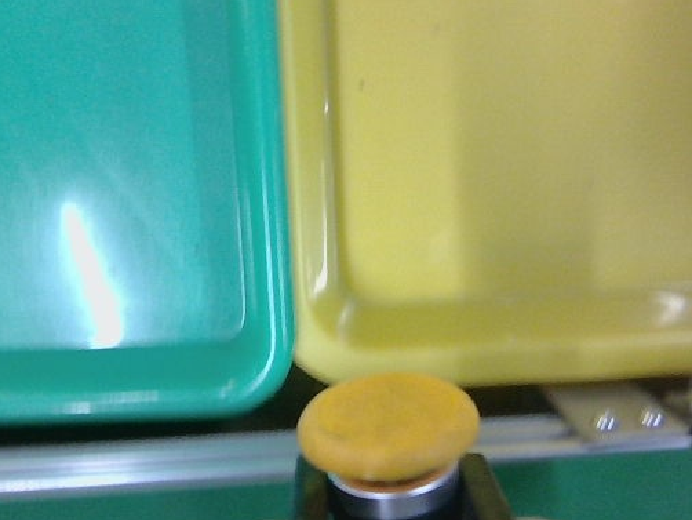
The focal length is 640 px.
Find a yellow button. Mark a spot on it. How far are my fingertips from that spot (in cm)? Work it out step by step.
Where the fingertips would meet: at (390, 493), depth ≈ 16.0 cm
Yellow button: at (390, 426), depth ≈ 13.8 cm
Ahead = object depth − fingertip depth = 13.8 − 16.0 = -2.2 cm
Right of the fingertips ≈ -0.2 cm
Down from the fingertips ≈ -2.2 cm
Straight-line distance = √(ahead² + right² + down²) = √((-2.2)² + (-0.2)² + (-2.2)²) = 3.1 cm
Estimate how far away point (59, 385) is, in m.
0.24
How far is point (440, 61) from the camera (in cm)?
24.0
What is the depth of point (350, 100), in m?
0.24
